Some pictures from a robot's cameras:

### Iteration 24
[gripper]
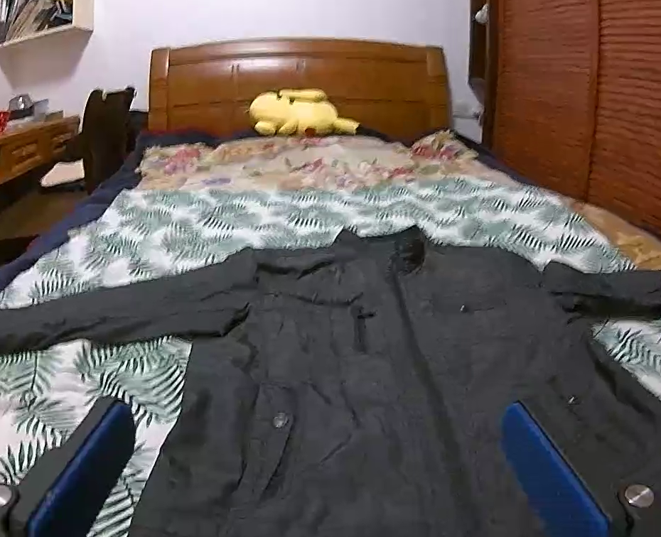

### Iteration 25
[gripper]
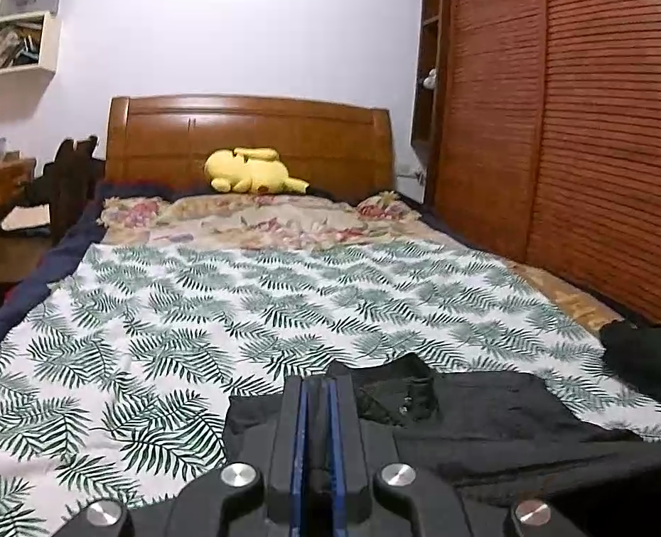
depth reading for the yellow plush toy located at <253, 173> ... 1911 mm.
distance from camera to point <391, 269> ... 1224 mm.
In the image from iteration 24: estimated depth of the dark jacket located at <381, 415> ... 396 mm.
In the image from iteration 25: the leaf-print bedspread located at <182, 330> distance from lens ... 756 mm.
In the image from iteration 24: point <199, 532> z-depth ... 250 mm.
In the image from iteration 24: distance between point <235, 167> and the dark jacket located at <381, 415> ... 1345 mm.
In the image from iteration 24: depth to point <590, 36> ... 1037 mm.
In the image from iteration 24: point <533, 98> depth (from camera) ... 1451 mm.
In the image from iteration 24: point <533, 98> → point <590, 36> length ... 421 mm.
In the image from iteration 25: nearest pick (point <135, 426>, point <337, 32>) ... Point <135, 426>.
